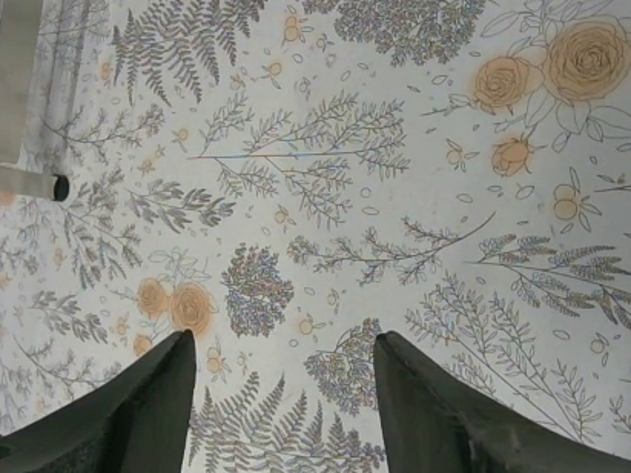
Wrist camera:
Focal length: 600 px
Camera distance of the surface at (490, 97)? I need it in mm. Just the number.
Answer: 322
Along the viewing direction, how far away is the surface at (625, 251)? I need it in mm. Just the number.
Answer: 285
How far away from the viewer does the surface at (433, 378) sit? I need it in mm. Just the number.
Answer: 108
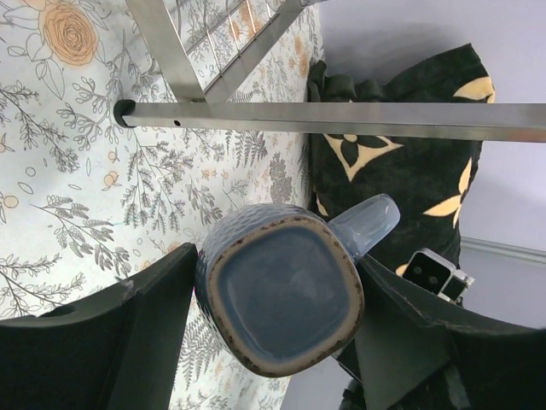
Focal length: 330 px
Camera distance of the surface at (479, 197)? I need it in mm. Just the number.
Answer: 850
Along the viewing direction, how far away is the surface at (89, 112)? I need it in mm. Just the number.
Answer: 248
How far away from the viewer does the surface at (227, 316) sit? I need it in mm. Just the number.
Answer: 97
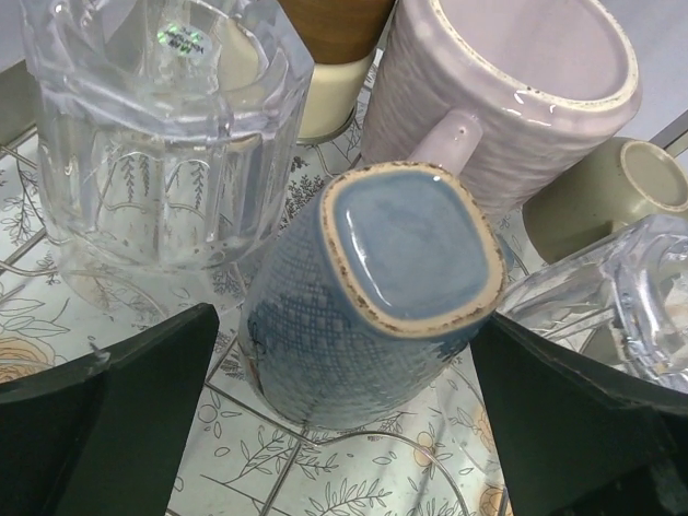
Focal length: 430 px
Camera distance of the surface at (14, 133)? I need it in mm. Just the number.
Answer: 225
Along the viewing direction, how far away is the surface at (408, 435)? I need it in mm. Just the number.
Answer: 212
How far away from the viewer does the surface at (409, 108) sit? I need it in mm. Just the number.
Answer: 175
